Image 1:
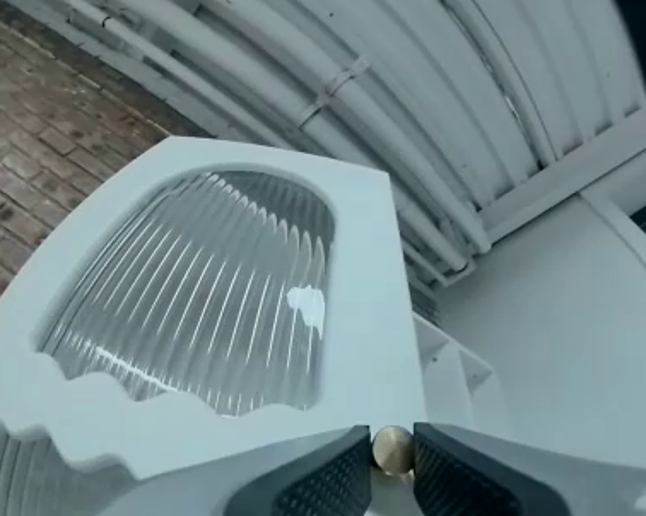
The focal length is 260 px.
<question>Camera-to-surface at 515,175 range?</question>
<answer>The camera is 1.20 m from the surface at 515,175.</answer>
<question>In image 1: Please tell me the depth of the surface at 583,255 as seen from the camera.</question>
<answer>Its depth is about 0.82 m.</answer>
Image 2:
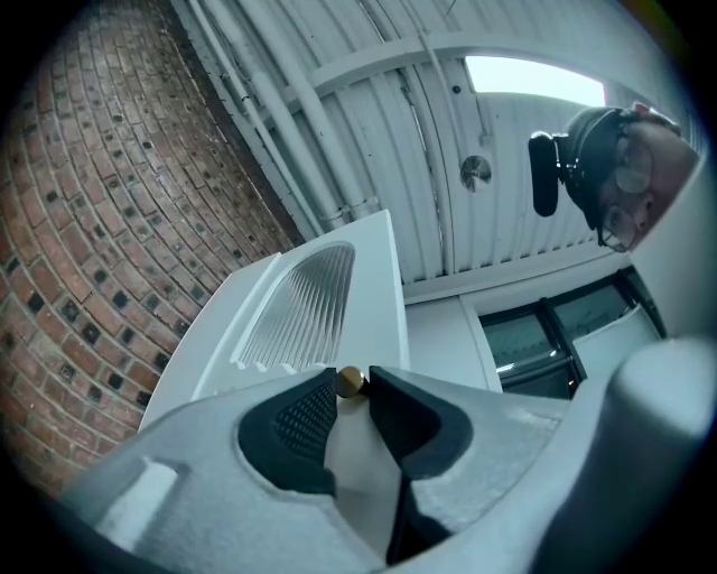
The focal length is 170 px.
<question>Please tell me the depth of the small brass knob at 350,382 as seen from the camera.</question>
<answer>The small brass knob at 350,382 sits about 0.11 m away.</answer>
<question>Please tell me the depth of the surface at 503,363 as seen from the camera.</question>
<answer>1.36 m, roughly.</answer>
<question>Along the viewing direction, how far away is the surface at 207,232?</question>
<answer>Close to 0.50 m.</answer>
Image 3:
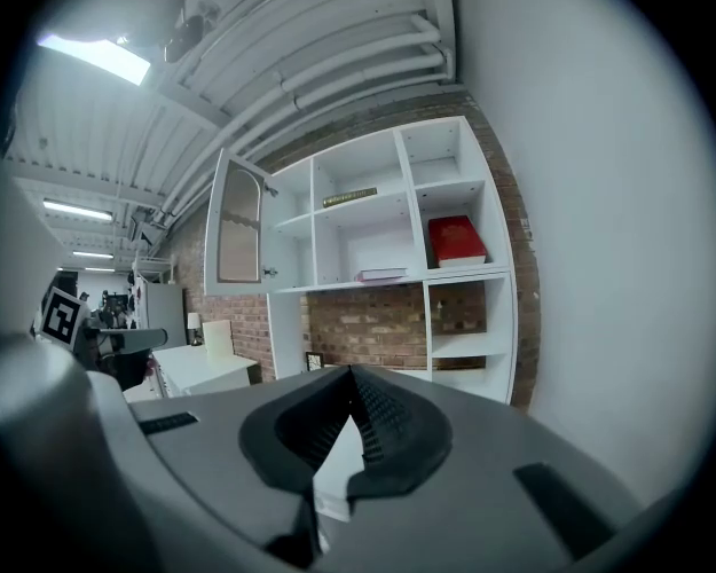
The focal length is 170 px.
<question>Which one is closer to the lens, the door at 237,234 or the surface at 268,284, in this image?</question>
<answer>The door at 237,234 is the nearer one.</answer>
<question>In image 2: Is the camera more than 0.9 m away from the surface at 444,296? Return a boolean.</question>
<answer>True</answer>
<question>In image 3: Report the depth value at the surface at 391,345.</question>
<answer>The camera is 0.89 m from the surface at 391,345.</answer>
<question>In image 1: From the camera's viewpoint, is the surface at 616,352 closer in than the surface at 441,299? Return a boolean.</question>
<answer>True</answer>
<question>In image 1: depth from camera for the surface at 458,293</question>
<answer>It's about 1.35 m away.</answer>
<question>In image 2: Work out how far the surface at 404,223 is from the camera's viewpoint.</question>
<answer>Its depth is about 1.36 m.</answer>
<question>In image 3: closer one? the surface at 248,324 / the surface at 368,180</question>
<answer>Closer: the surface at 368,180</answer>
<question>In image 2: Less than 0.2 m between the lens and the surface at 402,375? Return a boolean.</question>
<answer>True</answer>
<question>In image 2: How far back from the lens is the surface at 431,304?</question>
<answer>Estimated at 1.65 m.</answer>
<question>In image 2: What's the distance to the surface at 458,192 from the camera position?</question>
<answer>The surface at 458,192 sits about 1.11 m away.</answer>
